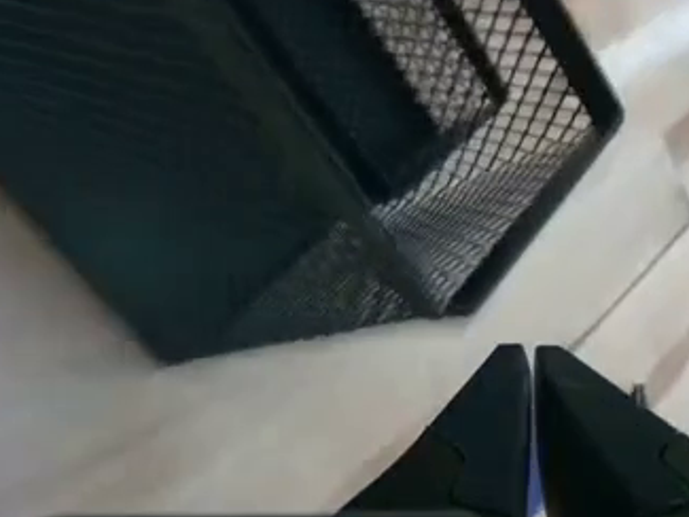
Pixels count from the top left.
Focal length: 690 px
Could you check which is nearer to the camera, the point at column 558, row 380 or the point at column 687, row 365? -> Of the point at column 558, row 380 and the point at column 687, row 365, the camera is closer to the point at column 558, row 380.
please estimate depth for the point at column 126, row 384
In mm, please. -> The camera is separated from the point at column 126, row 384 by 179 mm.
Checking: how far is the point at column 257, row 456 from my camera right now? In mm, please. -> The point at column 257, row 456 lies at roughly 192 mm from the camera.
